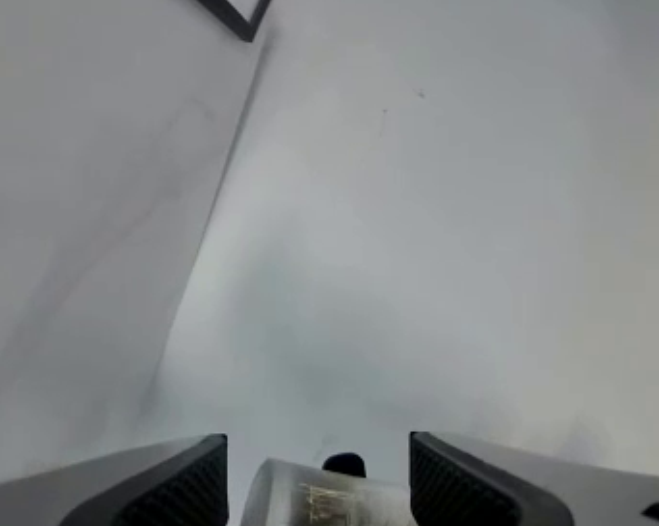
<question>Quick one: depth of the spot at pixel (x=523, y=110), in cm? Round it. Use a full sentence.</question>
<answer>From where the picture was taken, the spot at pixel (x=523, y=110) is about 41 cm away.</answer>
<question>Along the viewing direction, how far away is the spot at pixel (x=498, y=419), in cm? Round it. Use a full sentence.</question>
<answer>The spot at pixel (x=498, y=419) appears at a camera distance of 40 cm.</answer>
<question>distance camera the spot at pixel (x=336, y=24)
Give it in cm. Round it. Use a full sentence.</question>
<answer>Measured from the camera, the spot at pixel (x=336, y=24) is 44 cm away.</answer>
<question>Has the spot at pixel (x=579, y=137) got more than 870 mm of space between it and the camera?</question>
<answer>no</answer>
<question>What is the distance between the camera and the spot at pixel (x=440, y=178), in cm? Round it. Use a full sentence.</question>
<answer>The estimated depth of the spot at pixel (x=440, y=178) from the camera is 42 cm.</answer>
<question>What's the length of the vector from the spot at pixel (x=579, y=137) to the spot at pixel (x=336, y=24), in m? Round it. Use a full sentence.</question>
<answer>Taking depth into account, the spot at pixel (x=579, y=137) and the spot at pixel (x=336, y=24) are 0.47 m apart.</answer>
